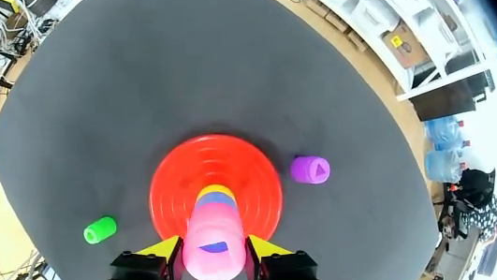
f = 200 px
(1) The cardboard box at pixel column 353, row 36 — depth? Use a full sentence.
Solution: The cardboard box at pixel column 353, row 36 lies at roughly 90.6 cm from the camera.
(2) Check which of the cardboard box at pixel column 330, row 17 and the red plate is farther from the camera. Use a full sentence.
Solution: Between the cardboard box at pixel column 330, row 17 and the red plate, the object deeper in the scene is the cardboard box.
